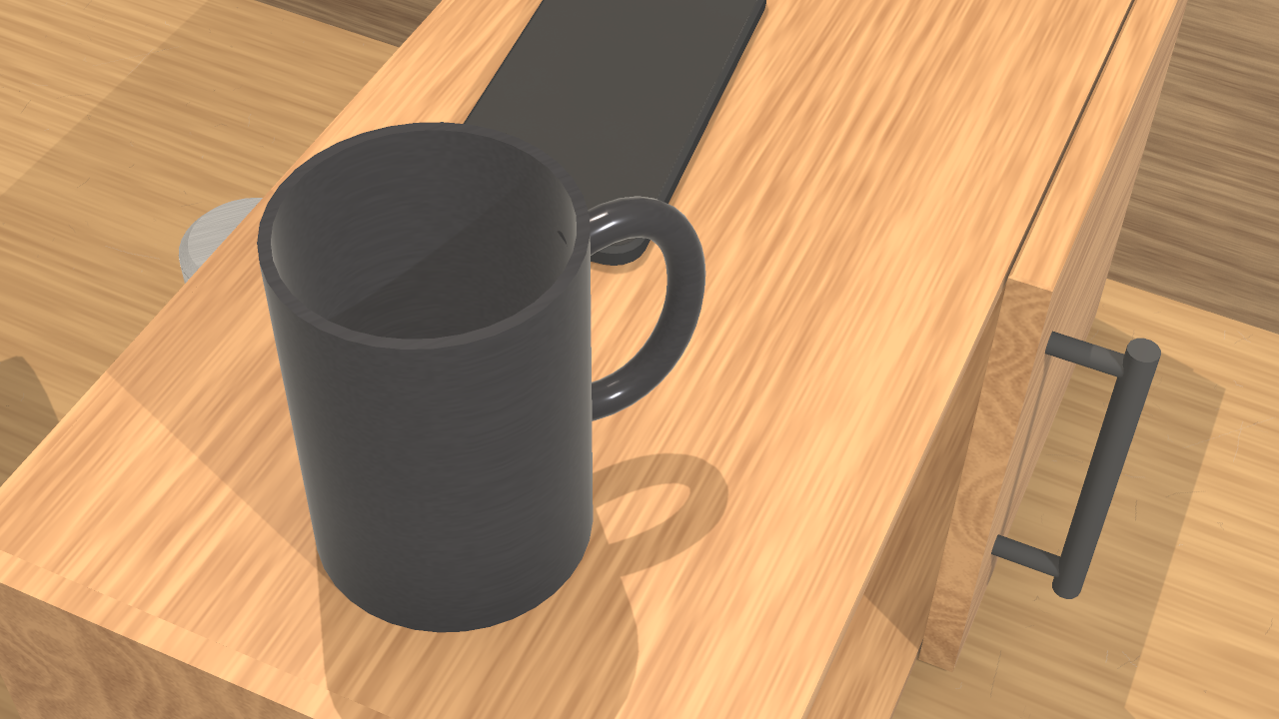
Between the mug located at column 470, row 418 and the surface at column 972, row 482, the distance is 269 mm.
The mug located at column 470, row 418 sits 390 mm from the camera.
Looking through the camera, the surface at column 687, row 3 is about 617 mm away.
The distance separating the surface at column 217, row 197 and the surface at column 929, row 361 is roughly 472 mm.
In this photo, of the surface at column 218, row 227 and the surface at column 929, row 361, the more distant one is the surface at column 218, row 227.
